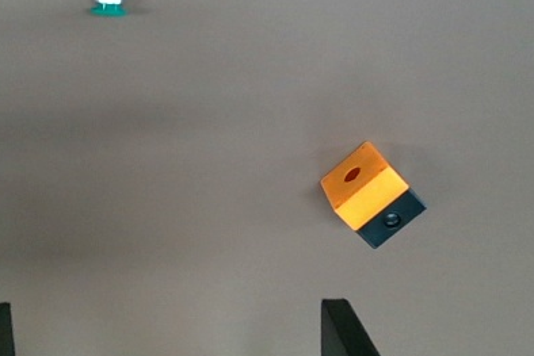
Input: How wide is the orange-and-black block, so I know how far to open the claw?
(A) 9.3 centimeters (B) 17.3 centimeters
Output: A
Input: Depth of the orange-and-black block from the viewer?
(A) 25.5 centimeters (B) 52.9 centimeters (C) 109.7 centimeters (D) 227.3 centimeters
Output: B
